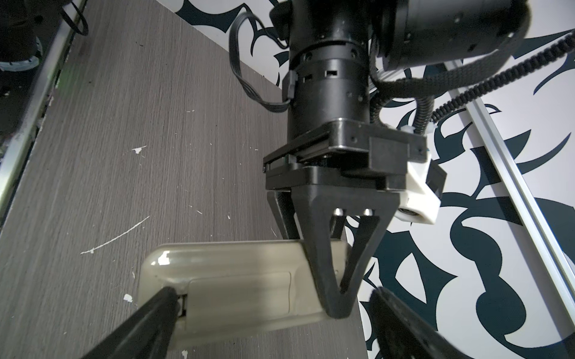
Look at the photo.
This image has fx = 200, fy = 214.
Estimate the camera's range to pixel (212, 329). I need it in metres. Just the number. 0.097
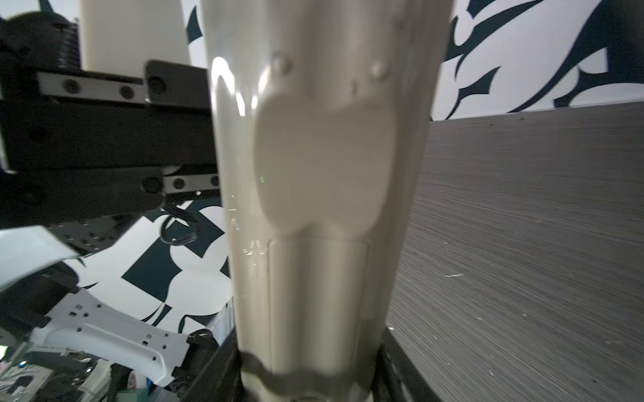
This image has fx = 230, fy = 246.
Estimate the camera's range to pixel (469, 291). I need it in metres. Just the number. 0.298
